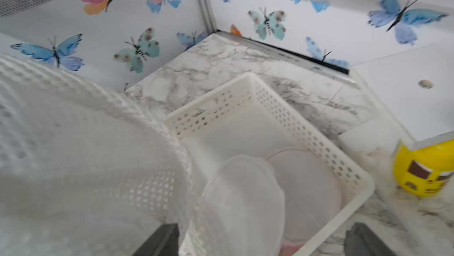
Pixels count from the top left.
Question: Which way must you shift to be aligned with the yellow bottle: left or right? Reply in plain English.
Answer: Looks like right.

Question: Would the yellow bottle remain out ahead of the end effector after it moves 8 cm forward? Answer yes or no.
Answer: Yes.

